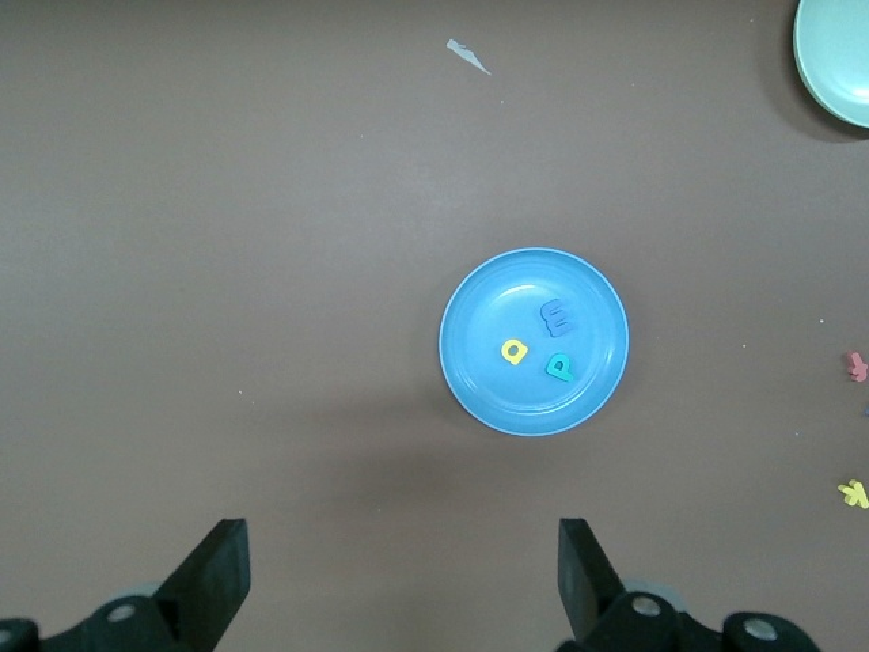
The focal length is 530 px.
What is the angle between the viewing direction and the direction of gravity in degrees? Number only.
5
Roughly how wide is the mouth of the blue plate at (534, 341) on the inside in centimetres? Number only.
18.5
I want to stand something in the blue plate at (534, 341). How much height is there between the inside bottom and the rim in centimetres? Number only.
1.7
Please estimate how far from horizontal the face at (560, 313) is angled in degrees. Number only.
1
